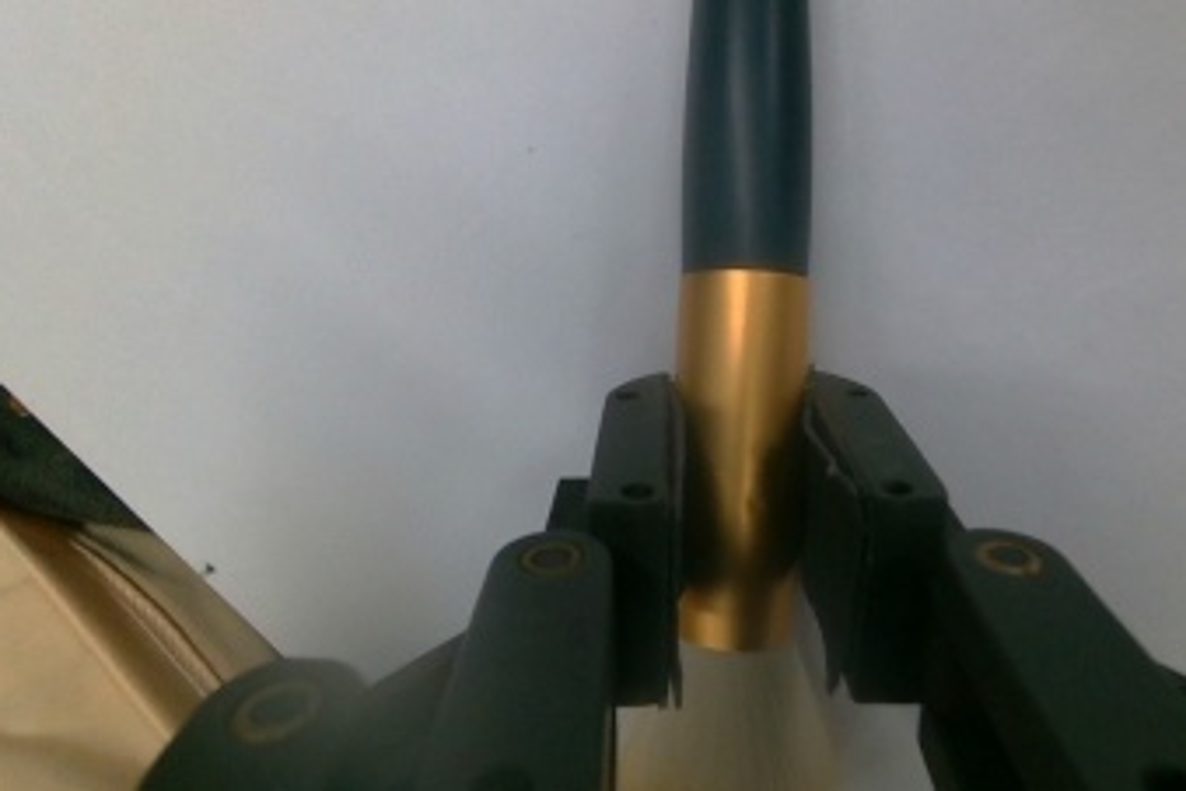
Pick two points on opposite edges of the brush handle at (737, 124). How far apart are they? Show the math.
Physical size ~ 1.4 cm
Edge pixels: (687, 124), (809, 124)
Apparent size = 809 - 687 = 122 px
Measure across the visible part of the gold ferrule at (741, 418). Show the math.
Physical size ~ 4.3 cm
Edge pixels: (741, 271), (741, 649)
Apparent size = 649 - 271 = 378 px
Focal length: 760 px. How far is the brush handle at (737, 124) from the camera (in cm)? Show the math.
Distance = focal length * physical size / apparent size = 760 * 1.4 / 122 = 8.7 cm
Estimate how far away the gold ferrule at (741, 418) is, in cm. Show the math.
Distance = focal length * physical size / apparent size = 760 * 4.3 / 378 = 8.6 cm
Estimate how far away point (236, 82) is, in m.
0.12
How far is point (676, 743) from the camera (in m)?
0.10
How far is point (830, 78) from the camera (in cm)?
10.6
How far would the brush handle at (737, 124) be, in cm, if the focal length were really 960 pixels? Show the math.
Distance = focal length * physical size / apparent size = 960 * 1.4 / 122 = 11.0 cm
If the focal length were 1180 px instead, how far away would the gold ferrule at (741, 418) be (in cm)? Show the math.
Distance = focal length * physical size / apparent size = 1180 * 4.3 / 378 = 13.4 cm
